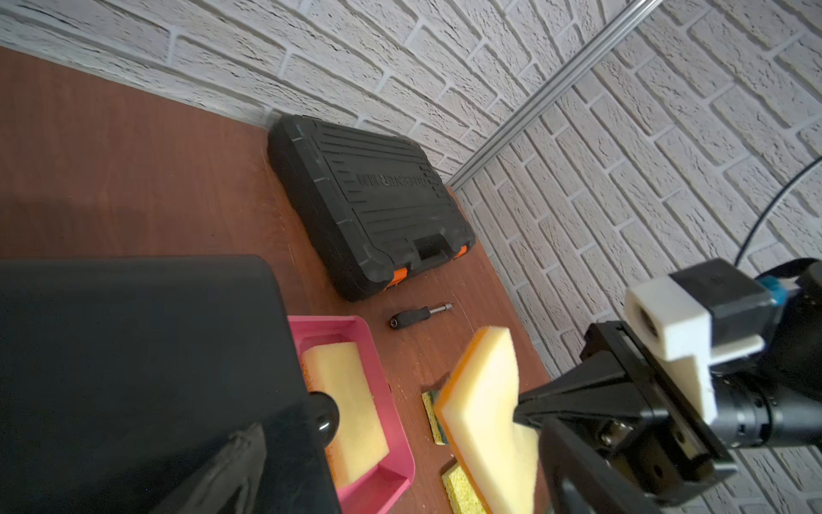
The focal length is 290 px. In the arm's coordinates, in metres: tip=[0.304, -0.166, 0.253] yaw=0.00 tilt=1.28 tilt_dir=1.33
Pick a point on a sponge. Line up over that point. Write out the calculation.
Sponge: pixel (332, 365)
Spot straight below the gripper: (314, 461)
Offset right in the picture ≈ 0.053 m
Offset up in the picture ≈ 0.097 m
Picture right, in the arm's axes = (cos(yaw), sin(yaw)) = (cos(0.00), sin(0.00)) = (1.000, 0.000)
Picture up, in the arm's axes = (-sin(yaw), cos(yaw)) = (0.000, 1.000)
Move = offset right × picture right + offset up × picture up = 0.053 × (1.000, 0.000) + 0.097 × (0.000, 1.000) = (0.053, 0.097) m
New position = tip + move = (0.304, -0.166) + (0.053, 0.097) = (0.357, -0.069) m
Distance to move = √(0.053² + 0.097²) = 0.111 m
Lined up before moving (within 0.02 m)? 0.111 ≥ 0.02, so no
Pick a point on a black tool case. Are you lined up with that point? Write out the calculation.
Black tool case: pixel (383, 220)
Spot straight below the gripper: (314, 461)
Offset right in the picture ≈ 0.088 m
Offset up in the picture ≈ 0.310 m
Picture right, in the arm's axes = (cos(yaw), sin(yaw)) = (cos(0.00), sin(0.00)) = (1.000, 0.000)
Picture up, in the arm's axes = (-sin(yaw), cos(yaw)) = (0.000, 1.000)
Move = offset right × picture right + offset up × picture up = 0.088 × (1.000, 0.000) + 0.310 × (0.000, 1.000) = (0.088, 0.310) m
New position = tip + move = (0.304, -0.166) + (0.088, 0.310) = (0.392, 0.144) m
Distance to move = √(0.088² + 0.310²) = 0.322 m
Lined up (within 0.02 m)? 0.322 ≥ 0.02, so no
